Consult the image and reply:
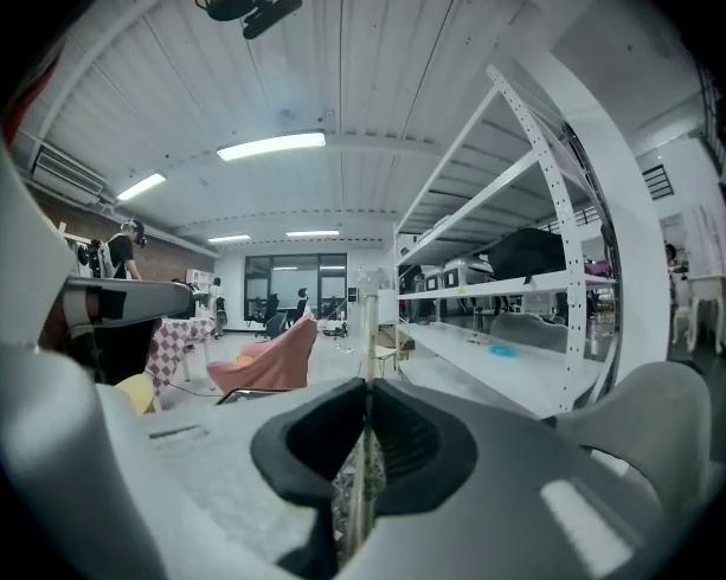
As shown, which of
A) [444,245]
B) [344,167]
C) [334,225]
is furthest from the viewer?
[334,225]

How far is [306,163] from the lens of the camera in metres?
2.14

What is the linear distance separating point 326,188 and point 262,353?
9.282ft

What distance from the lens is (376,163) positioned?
2209 mm

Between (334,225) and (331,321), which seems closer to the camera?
(334,225)

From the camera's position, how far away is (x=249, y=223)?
3495 millimetres

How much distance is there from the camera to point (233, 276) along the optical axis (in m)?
4.68

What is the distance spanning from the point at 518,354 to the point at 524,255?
0.64 m

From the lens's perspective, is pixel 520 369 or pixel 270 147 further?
pixel 270 147

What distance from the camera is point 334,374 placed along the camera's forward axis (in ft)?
7.68

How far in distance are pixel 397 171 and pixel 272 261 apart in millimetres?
4091

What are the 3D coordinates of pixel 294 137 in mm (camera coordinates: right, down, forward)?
(-666, -1443, 1325)

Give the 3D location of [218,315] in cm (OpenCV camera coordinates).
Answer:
(-405.2, 71.1, 419.9)

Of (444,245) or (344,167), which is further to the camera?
(344,167)

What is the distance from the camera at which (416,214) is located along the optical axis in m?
1.67

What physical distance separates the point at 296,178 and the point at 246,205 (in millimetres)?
1407

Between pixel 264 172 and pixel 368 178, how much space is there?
1604mm

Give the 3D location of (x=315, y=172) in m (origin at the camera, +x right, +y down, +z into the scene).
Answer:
(-0.725, -1.770, 2.347)

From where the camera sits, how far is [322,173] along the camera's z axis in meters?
2.38

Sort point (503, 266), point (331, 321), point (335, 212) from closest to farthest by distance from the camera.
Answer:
point (503, 266)
point (335, 212)
point (331, 321)

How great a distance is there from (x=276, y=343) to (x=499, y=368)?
46.29 inches

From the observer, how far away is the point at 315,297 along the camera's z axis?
4.99m

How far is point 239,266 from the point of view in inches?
184.99
